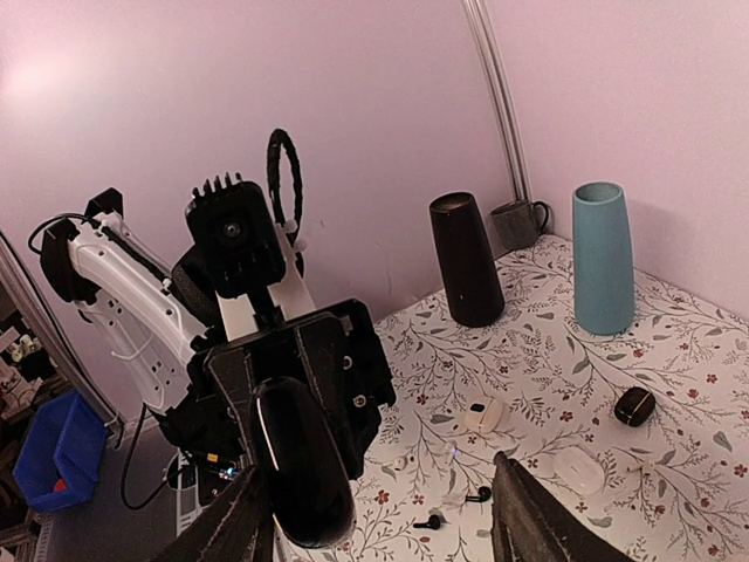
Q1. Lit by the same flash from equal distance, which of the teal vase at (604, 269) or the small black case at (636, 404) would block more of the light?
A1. The teal vase

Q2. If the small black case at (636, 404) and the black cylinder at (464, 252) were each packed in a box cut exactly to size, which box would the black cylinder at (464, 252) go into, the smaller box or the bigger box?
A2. The bigger box

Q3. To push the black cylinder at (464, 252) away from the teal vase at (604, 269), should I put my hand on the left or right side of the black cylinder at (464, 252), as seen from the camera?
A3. Right

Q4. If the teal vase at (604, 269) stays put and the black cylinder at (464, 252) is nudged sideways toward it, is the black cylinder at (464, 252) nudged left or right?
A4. Right

